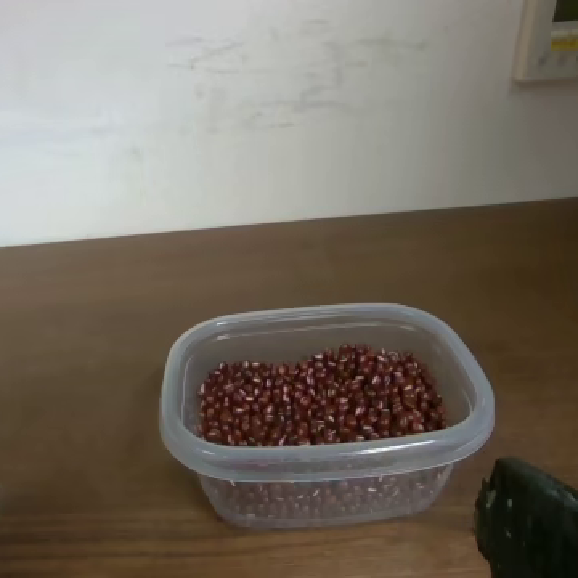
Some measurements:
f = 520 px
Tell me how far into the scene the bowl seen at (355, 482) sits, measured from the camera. It's about 24.4 cm away.
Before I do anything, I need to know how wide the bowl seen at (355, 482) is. Around 15.6 cm, I'd say.
